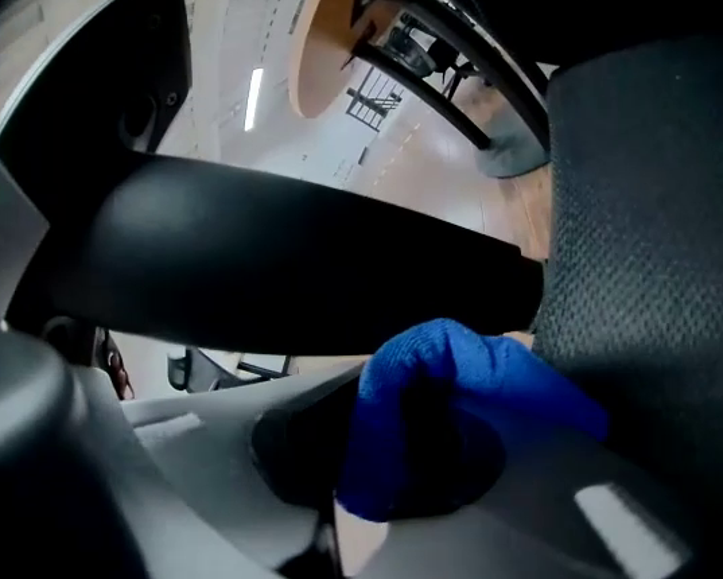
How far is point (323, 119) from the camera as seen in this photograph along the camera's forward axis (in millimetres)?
4446

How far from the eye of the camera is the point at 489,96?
72.8cm

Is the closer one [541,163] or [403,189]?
[541,163]

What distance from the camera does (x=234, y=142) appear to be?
3330 millimetres

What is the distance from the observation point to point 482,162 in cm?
70.0

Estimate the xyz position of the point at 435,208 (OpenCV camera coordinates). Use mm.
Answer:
(387, -426, 967)

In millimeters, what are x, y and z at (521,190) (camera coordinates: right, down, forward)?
(529, -318, 503)

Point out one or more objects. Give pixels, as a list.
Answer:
- seat (677, 236)

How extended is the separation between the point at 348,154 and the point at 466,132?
16.090ft

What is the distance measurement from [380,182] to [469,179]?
1666 mm

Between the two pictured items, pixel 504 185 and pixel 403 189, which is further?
pixel 403 189

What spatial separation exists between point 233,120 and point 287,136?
140.7 centimetres

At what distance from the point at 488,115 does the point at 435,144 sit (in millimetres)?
520

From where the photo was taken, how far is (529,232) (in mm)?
460

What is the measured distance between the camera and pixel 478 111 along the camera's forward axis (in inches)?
31.48

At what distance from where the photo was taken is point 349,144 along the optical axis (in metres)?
4.668

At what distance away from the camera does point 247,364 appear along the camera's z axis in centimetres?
229.4
